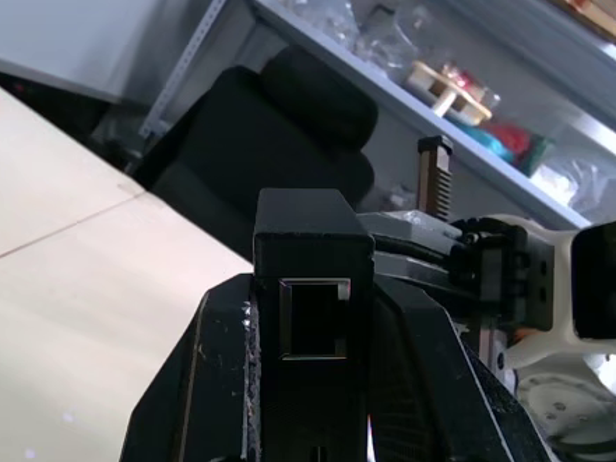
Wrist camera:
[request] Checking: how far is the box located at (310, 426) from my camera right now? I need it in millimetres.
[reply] Around 94 millimetres
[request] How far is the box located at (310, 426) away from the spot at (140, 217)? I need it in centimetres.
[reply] Around 54.0 centimetres
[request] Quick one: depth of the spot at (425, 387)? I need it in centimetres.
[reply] Around 6.7 centimetres
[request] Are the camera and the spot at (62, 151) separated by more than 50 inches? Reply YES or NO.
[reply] NO
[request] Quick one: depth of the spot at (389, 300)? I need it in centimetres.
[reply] Around 8.6 centimetres
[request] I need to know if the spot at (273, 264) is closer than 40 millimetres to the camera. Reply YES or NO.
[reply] NO
